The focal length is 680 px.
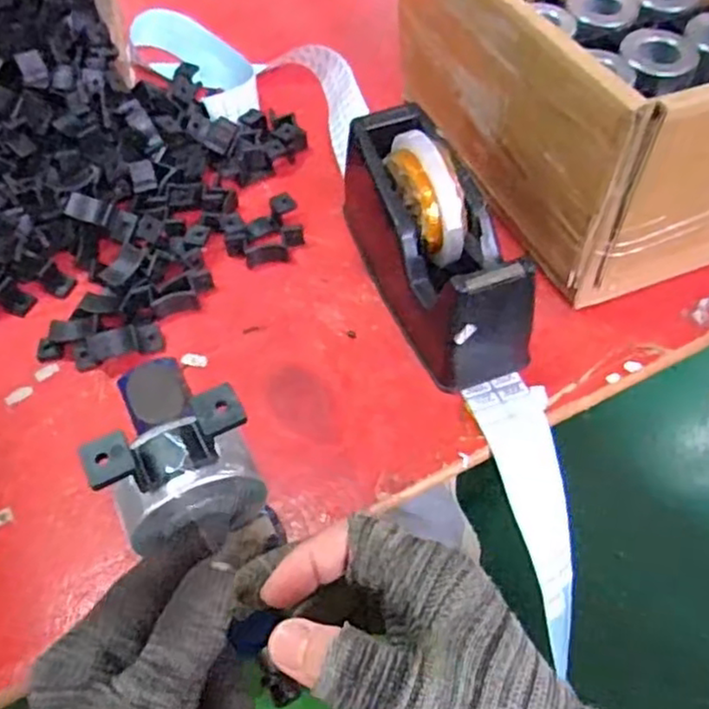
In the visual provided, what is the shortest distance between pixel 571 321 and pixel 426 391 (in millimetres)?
126

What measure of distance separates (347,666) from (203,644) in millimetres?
57

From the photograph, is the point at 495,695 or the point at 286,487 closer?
the point at 495,695

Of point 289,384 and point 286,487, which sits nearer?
point 286,487

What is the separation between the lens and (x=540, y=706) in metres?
0.229

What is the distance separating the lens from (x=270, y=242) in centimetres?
55.0

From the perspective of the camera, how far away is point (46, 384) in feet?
1.628

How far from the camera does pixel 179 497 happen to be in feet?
0.912

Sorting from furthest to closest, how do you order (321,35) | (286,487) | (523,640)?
(321,35) > (286,487) > (523,640)

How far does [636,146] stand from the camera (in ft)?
1.273

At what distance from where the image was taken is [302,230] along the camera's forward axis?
0.555 metres

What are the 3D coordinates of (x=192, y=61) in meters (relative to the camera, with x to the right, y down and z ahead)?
(-0.167, -0.303, 0.708)

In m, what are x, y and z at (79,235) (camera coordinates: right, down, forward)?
(-0.220, -0.095, 0.547)

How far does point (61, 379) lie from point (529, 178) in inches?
14.44

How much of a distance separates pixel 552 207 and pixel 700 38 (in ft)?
0.797

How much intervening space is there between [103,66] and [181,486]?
0.469 meters

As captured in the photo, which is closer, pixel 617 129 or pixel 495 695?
pixel 495 695

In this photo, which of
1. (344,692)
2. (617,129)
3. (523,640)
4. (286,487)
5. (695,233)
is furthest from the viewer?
(695,233)

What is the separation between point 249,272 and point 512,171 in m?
0.218

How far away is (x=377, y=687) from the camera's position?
0.727 ft

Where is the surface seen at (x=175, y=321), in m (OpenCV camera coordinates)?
(-0.137, -0.025, 0.522)

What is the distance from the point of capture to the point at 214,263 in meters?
0.553

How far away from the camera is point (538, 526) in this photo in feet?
1.464
